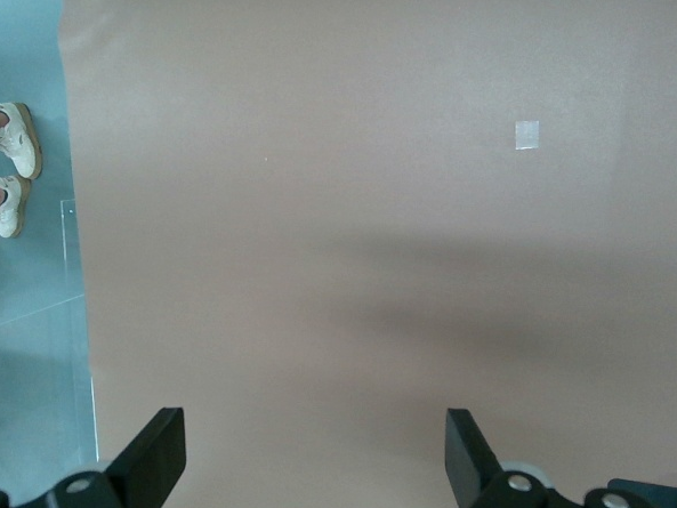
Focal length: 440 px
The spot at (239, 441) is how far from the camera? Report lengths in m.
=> I'd say 0.703 meters.
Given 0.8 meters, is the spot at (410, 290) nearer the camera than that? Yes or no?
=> yes
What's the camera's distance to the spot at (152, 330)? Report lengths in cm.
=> 72.0 centimeters or so.
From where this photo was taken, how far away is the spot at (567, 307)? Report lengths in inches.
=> Looks like 19.8 inches.
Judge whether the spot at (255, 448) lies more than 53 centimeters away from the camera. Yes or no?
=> yes
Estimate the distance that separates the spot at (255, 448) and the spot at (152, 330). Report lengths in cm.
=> That's roughly 25.0 centimeters.
